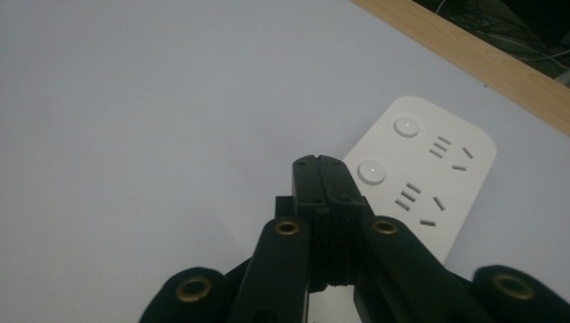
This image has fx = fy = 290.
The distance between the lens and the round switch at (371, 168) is 16 cm.
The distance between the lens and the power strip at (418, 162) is 17 cm.
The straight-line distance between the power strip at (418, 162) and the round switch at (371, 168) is 3 cm.
